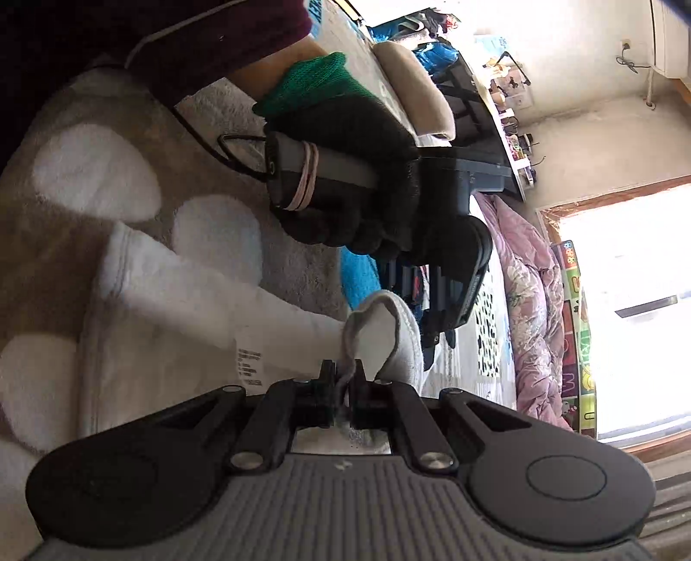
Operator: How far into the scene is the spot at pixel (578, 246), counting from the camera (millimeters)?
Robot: About 1500 millimeters.
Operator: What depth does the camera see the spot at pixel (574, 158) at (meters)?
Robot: About 1.549 meters.
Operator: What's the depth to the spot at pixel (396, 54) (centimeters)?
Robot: About 55.0 centimeters.
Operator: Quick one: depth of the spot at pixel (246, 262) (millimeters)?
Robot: About 207 millimeters.
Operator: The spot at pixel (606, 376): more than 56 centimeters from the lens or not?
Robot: Yes.
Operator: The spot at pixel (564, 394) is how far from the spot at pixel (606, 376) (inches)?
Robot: About 11.3 inches.
